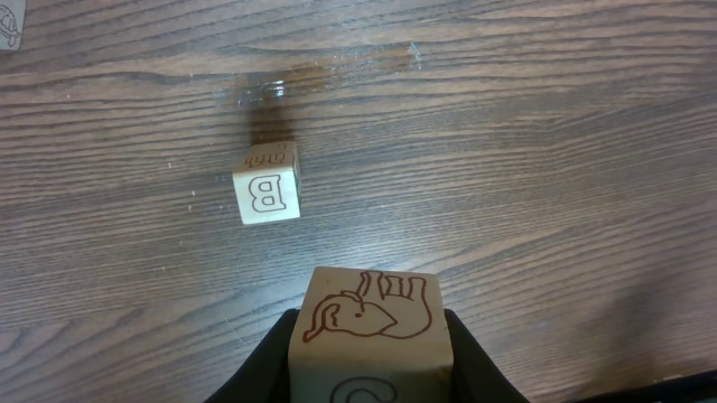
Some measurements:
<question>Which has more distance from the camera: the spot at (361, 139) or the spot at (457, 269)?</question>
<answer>the spot at (457, 269)</answer>
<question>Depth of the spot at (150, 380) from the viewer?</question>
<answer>289 mm</answer>
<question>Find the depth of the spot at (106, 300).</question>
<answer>259 mm</answer>
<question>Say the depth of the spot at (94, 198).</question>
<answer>233 mm</answer>
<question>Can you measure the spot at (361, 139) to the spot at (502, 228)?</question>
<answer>134 mm</answer>
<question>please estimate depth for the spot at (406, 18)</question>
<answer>221 mm</answer>
